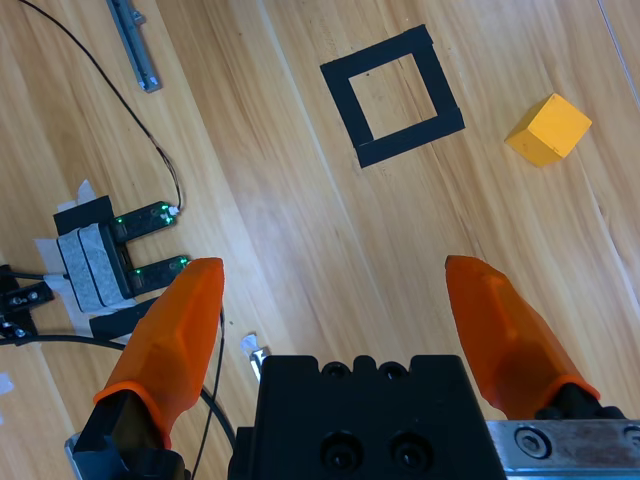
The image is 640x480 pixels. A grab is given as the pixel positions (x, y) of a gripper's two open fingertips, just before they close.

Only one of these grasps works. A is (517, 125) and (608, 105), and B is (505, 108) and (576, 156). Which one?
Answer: B

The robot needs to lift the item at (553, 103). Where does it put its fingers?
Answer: [[528, 183], [550, 87]]

